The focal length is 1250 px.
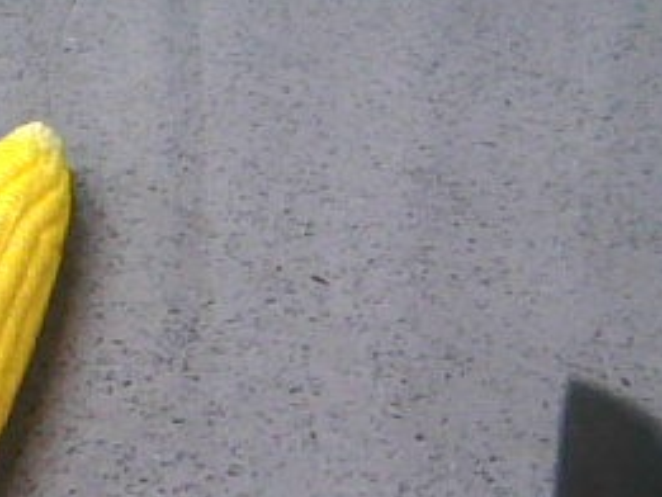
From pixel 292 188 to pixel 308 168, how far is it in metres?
0.014

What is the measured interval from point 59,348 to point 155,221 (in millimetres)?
71

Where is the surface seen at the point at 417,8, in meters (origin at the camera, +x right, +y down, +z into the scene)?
(0.039, -0.109, 0.574)

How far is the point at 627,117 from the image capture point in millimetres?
505

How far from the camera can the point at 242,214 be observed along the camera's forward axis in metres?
0.448

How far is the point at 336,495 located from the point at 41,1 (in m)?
0.319

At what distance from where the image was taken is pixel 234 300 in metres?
0.411

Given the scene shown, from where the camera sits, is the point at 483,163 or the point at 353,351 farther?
the point at 483,163

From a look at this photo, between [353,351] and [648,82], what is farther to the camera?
[648,82]

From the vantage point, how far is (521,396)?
38.2 cm

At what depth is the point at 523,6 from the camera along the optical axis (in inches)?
22.69

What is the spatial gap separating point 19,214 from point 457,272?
0.484 ft

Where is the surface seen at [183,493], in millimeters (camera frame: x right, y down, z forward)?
(-41, 68, 347)

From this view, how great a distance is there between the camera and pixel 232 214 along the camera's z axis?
0.448 m

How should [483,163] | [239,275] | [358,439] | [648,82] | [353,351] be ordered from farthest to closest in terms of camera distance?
[648,82]
[483,163]
[239,275]
[353,351]
[358,439]

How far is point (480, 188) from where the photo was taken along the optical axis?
465mm

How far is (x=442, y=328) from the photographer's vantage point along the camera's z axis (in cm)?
40.4

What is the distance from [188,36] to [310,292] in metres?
0.181

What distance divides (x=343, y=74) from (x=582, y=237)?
13.4 centimetres

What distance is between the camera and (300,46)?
21.45 inches

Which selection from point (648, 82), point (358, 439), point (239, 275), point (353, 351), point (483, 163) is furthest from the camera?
point (648, 82)

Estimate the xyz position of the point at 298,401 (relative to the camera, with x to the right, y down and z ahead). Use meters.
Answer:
(-0.010, 0.046, 0.376)
